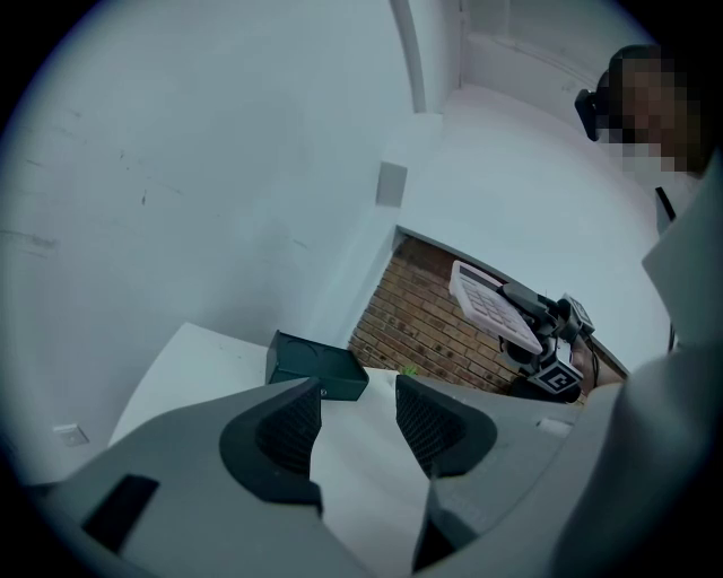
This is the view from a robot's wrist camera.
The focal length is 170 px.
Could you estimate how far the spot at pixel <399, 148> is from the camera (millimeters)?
The depth of the spot at pixel <399, 148> is 760 mm.
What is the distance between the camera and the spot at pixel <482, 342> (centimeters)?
The spot at pixel <482, 342> has a depth from the camera of 89.6 cm.
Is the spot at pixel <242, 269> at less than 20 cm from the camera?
No.
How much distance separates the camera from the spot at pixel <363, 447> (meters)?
From the viewpoint of this photo, the spot at pixel <363, 447> is 0.300 m away.
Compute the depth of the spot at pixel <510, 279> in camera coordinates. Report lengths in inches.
The camera is separated from the spot at pixel <510, 279> by 30.2 in.
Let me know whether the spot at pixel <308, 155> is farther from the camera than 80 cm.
No.
